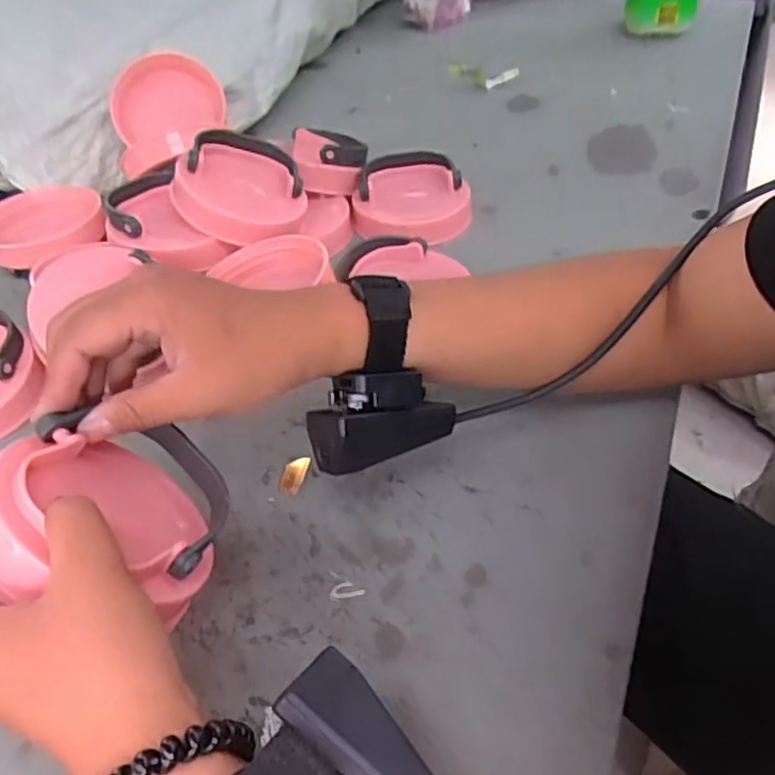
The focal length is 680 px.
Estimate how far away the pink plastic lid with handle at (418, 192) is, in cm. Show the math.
Edge pixels: (351, 199), (471, 199)
Actual size ≈ 9.7 cm
Size in the image = 471 − 351 = 120 px
Depth = focal length × actual size / size in the image = 680 × 9.7 / 120 = 55.0 cm
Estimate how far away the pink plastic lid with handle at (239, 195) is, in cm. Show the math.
Edge pixels: (171, 198), (307, 199)
Actual size ≈ 10.0 cm
Size in the image = √((307 − 171)² + (199 − 198)²) = 136 px
Depth = focal length × actual size / size in the image = 680 × 10.0 / 136 = 50.0 cm
